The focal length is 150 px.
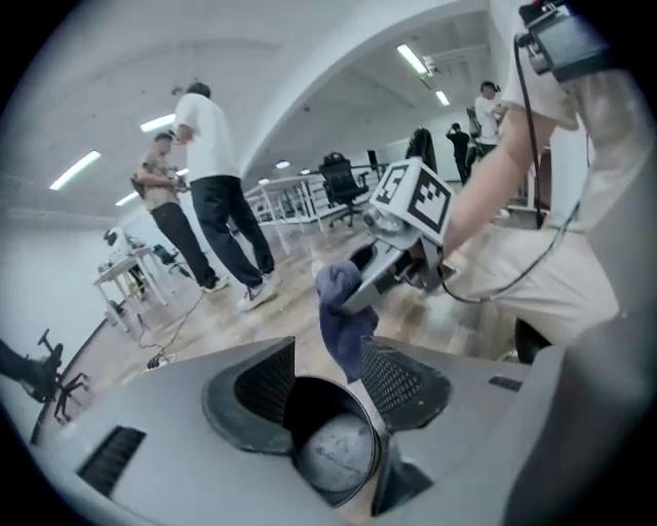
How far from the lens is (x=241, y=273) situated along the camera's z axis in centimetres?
89.3

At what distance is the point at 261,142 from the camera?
9.412 feet

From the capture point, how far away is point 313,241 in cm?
185.5

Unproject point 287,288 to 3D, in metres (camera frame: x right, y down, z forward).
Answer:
(-0.295, 0.182, 1.057)

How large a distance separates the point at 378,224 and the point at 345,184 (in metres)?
2.11

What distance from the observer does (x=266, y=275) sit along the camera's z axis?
1089 mm

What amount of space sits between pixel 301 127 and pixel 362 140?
7.657ft

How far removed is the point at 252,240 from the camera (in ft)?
3.41

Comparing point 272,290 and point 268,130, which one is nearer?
point 272,290

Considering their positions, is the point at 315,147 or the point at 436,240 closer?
the point at 436,240

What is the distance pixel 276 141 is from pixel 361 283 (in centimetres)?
494.2

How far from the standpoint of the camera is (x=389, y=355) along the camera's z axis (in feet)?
0.26

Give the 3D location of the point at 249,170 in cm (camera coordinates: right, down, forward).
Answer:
(-242.5, -280.6, 398.9)

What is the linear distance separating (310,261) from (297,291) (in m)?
0.42

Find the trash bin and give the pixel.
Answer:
[332, 444]

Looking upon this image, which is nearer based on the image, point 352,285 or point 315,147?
point 352,285

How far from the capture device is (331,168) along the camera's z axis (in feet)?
6.43

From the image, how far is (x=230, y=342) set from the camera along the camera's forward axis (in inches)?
27.21
